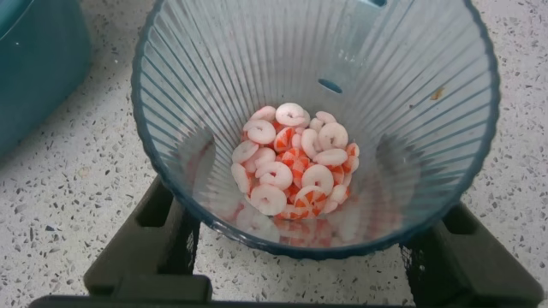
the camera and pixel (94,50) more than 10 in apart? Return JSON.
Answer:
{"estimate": false}
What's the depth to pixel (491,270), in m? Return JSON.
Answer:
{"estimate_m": 0.069}
